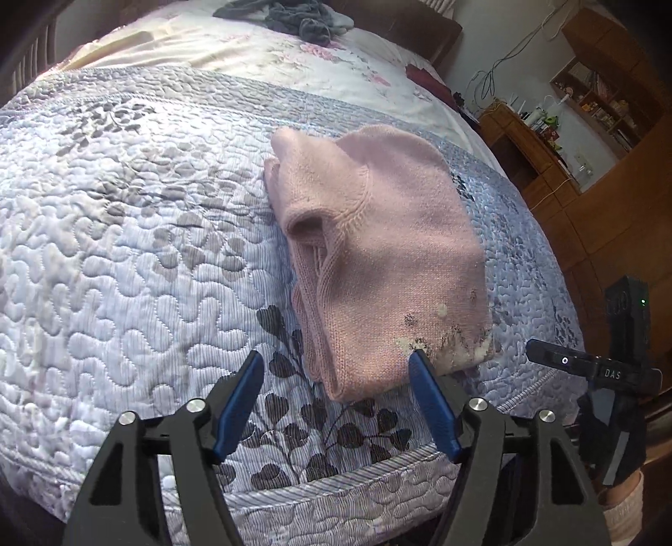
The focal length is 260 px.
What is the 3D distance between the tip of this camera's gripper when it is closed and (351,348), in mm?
41

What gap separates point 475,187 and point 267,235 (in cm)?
52.1

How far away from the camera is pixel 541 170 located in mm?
1287

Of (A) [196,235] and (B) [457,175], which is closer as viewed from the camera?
(A) [196,235]

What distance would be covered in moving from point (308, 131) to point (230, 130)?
0.486 feet

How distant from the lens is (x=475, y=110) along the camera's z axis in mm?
1673

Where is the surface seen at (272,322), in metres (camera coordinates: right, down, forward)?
(-0.051, 0.029, 0.201)

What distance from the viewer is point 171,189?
0.207 meters

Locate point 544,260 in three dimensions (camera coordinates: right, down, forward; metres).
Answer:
(0.572, -0.070, 0.532)

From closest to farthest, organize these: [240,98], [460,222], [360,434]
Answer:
[360,434] < [460,222] < [240,98]

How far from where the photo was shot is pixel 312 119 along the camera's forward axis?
413 mm

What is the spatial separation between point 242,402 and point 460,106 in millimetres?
2242

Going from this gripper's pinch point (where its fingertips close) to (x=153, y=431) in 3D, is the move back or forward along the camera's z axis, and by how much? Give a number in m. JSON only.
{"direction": "back", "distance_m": 0.070}

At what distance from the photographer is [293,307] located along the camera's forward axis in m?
0.213

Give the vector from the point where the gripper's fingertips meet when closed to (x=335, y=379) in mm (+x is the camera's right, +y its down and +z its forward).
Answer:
(0, 26, 31)

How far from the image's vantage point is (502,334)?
12.53 inches

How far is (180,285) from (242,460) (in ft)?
0.455

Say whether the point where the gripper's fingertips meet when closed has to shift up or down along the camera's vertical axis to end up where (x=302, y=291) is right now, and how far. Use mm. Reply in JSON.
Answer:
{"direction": "up", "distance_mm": 31}

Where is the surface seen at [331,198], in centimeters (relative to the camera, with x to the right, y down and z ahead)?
(-0.3, -6.7, 19.1)

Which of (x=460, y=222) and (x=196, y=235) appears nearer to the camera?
(x=196, y=235)

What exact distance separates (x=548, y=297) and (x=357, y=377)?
53.8 centimetres

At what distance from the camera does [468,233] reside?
24.9 cm

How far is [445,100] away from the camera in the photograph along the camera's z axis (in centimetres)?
100.8

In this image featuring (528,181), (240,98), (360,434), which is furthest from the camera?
(528,181)

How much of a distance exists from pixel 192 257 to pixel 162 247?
0.030 m

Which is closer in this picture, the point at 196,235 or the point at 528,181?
the point at 196,235

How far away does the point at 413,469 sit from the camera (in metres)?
0.196
